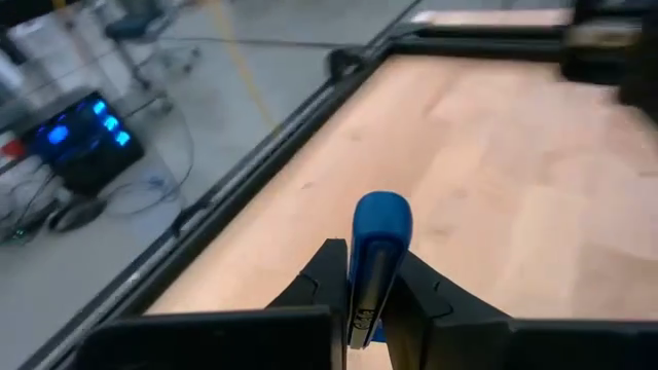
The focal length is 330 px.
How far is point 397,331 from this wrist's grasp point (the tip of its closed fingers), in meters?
0.036

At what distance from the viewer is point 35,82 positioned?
83.41 inches

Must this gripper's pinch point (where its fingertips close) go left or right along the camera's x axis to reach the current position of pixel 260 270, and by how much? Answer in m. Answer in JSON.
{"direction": "left", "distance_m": 0.074}

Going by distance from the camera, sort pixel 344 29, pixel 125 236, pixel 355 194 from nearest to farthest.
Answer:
1. pixel 355 194
2. pixel 125 236
3. pixel 344 29

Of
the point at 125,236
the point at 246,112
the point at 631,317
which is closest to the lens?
the point at 631,317

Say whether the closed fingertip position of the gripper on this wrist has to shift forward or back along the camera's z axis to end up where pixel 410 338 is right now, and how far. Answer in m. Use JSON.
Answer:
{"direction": "back", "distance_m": 0.041}

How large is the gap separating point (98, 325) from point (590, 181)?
0.438 m

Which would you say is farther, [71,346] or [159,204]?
[159,204]

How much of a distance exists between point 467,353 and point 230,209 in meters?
0.331

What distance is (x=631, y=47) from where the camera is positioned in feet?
0.538

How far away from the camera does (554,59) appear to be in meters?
0.426

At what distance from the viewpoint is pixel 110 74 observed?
268.7cm

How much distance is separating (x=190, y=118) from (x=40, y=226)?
1.112m

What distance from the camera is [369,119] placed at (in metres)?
0.430

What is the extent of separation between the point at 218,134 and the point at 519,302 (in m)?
2.187

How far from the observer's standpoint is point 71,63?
2.441 metres

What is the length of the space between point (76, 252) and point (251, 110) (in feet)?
4.288

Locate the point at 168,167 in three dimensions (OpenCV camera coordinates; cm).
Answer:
(-100.8, -13.1, 204.4)

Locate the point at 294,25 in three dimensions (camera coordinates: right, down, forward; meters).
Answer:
(-0.377, -1.656, 3.365)

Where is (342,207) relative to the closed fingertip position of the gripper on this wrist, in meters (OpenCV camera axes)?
(0.001, 0.000, 0.223)

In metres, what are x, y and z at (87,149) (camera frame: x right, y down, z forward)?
(-1.460, -0.232, 1.976)

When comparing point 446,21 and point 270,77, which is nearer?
point 446,21

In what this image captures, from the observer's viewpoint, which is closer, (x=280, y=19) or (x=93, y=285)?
(x=93, y=285)

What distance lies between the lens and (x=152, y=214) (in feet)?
5.779

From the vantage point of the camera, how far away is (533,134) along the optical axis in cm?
34.6

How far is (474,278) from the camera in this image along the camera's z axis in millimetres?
252

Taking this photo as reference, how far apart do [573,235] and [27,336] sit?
1935mm
